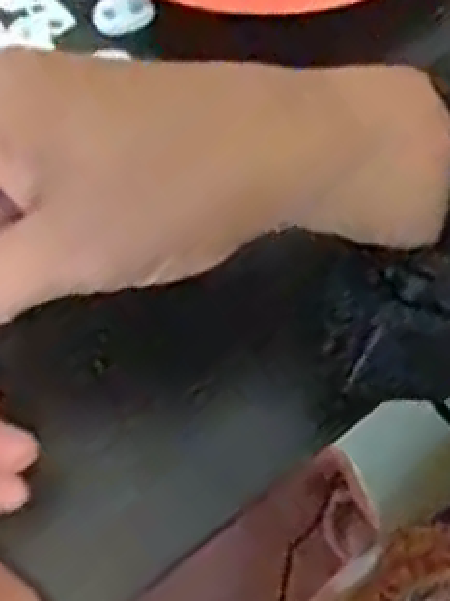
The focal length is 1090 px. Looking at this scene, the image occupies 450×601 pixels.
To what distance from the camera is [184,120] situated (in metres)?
0.30

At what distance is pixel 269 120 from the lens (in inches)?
11.75

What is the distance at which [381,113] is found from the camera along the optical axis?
29.7 cm

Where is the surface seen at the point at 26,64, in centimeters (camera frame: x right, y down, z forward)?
(-5.1, -6.0, 27.6)

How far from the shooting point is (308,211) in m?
0.30

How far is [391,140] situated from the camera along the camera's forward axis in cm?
29.8

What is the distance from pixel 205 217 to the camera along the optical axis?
0.983 feet

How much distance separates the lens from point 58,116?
283mm

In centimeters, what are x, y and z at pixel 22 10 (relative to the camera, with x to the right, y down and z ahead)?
(-7.6, -10.9, 40.3)

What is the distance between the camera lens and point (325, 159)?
300 millimetres

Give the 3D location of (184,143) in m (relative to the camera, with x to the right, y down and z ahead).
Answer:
(-0.011, -0.043, 0.297)

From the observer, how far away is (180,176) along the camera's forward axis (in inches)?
11.74
